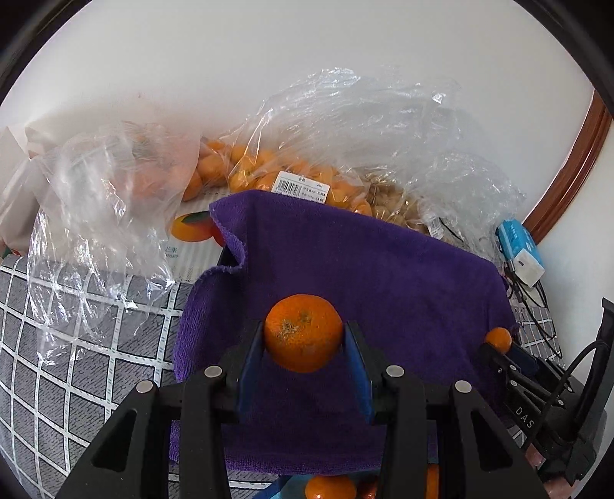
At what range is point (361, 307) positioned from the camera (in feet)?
0.640

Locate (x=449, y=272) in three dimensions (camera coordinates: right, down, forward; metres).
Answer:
(0.176, 0.007, 0.245)

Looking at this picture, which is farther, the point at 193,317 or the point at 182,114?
the point at 182,114

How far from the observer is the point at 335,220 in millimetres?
214

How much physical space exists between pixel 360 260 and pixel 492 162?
36.3cm

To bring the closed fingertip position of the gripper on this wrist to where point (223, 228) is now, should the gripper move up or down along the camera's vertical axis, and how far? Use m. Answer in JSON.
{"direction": "up", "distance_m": 0.062}

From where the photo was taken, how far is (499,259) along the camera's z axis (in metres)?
0.329

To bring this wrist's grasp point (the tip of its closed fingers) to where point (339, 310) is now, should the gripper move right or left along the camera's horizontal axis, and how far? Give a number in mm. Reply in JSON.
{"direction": "right", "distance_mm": 30}

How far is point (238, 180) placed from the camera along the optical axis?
0.769 feet

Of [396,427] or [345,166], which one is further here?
[345,166]

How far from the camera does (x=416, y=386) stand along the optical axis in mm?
65

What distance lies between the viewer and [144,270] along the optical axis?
142 mm

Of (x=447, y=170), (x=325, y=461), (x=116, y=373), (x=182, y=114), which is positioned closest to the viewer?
(x=325, y=461)

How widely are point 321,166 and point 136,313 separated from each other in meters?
0.233

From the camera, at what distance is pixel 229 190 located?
254mm

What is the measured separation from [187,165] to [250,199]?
7.2 cm

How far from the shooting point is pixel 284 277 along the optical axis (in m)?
0.194

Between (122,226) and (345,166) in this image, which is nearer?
(122,226)

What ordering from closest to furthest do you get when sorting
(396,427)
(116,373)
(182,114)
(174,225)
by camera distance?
(396,427) → (116,373) → (174,225) → (182,114)

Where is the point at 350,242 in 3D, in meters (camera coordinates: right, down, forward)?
(0.045, -0.022, 0.222)

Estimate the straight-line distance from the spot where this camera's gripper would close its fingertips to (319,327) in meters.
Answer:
0.029

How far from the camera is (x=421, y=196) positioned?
0.263 metres

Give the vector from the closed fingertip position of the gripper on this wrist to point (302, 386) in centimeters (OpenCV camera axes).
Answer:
(0.0, 4.6, 1.4)

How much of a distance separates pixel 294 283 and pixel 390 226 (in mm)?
114

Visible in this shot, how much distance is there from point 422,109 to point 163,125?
354 millimetres

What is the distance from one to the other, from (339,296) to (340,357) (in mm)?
53

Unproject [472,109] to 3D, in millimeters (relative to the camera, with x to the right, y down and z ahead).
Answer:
(264, -245, 234)
